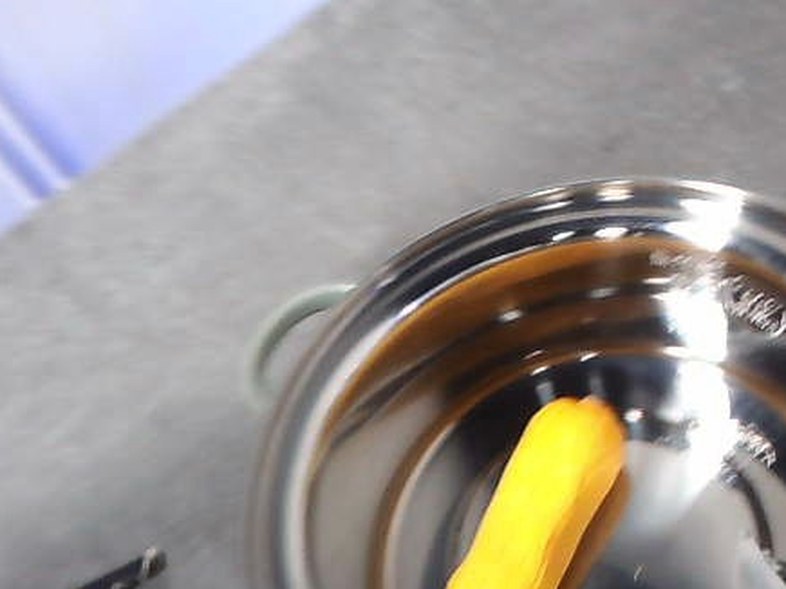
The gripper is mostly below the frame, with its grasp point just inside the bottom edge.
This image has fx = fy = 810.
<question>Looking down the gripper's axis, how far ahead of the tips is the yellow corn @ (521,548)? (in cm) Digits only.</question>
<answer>15.2</answer>
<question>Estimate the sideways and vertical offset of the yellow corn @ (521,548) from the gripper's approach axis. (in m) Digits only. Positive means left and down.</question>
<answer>[-0.023, 0.085]</answer>
